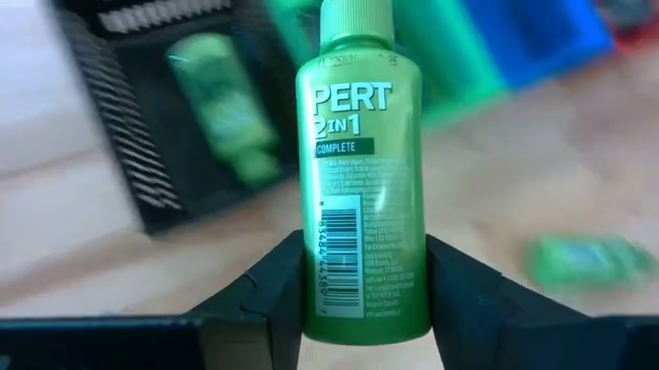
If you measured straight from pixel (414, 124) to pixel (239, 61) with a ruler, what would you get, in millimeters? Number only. 189
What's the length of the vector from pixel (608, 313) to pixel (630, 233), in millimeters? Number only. 78
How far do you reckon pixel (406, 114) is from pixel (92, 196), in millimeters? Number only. 205
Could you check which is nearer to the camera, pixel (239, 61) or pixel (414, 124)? pixel (414, 124)
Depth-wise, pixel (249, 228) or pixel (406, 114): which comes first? pixel (406, 114)
